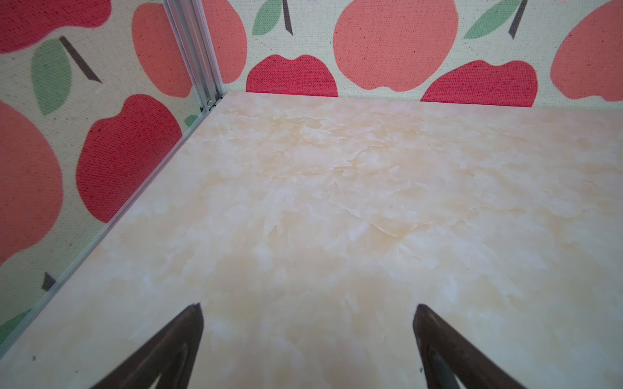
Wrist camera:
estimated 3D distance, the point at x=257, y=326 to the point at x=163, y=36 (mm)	403
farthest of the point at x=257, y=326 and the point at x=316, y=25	point at x=316, y=25
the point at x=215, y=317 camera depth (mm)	159
